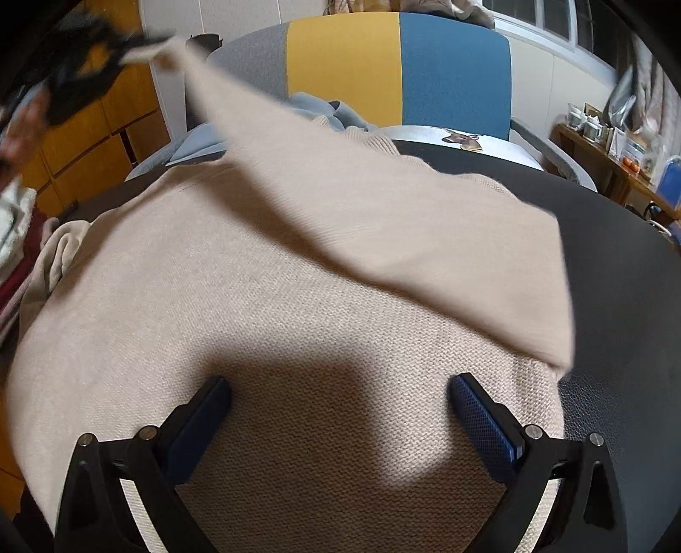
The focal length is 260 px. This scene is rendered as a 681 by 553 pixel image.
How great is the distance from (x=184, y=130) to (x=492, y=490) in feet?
5.494

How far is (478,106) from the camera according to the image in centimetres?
56.9

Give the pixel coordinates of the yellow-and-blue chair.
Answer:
(400, 63)

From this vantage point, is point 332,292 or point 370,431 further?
point 332,292

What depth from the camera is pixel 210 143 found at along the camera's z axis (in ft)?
1.975

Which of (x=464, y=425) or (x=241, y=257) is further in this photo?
(x=241, y=257)

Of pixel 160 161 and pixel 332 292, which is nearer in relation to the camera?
pixel 332 292

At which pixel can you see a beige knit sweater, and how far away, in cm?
(298, 297), 13.3 cm

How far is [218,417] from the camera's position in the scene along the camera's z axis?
8.9 cm

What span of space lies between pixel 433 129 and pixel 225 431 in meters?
0.726

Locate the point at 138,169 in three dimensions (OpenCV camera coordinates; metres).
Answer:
(-0.633, -0.400, 0.559)

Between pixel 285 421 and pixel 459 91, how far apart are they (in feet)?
3.018

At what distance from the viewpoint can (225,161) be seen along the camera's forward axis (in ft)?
0.874

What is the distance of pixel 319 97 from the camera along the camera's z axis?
0.667 m

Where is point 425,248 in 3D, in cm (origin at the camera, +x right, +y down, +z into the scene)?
(4.8, -2.8, 14.1)

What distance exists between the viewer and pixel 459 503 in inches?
2.60

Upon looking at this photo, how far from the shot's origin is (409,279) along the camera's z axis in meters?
0.129

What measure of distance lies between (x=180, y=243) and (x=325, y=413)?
0.171 metres

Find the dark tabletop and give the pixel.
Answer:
(626, 297)

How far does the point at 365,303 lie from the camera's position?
0.418 feet
